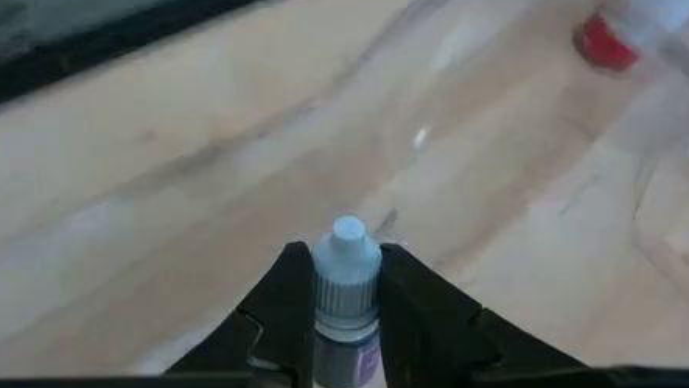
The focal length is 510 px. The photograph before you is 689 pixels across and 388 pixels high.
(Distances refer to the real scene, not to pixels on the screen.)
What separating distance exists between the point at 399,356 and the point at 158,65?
0.15 metres

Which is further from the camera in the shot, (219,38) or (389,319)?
(219,38)

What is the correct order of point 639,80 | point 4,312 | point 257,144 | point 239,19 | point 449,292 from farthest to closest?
point 639,80 > point 239,19 > point 257,144 > point 4,312 > point 449,292

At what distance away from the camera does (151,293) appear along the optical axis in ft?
0.50

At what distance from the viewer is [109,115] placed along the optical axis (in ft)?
0.58

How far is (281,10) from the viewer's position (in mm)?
225

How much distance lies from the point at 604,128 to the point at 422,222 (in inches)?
4.61

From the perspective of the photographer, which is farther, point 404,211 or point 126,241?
point 404,211

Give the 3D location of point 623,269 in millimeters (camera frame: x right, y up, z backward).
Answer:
(111, -30, -211)

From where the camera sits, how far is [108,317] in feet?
0.48

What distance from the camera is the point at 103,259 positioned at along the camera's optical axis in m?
0.15

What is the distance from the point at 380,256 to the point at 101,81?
0.14 meters

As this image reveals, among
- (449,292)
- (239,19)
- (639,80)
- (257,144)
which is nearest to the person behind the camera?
(449,292)

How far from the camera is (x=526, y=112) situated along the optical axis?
23.9 centimetres

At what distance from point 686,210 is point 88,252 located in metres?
0.25

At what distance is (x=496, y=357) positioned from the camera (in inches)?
2.55

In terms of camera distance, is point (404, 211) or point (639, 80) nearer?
point (404, 211)

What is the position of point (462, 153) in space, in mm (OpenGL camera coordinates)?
(49, 17, -216)

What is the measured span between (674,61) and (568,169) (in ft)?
0.41

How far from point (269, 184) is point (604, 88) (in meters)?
0.18

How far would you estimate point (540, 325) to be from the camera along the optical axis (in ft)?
0.62

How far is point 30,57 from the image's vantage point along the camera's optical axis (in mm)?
177

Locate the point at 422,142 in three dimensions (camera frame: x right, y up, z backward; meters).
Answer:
(0.031, 0.021, -0.212)
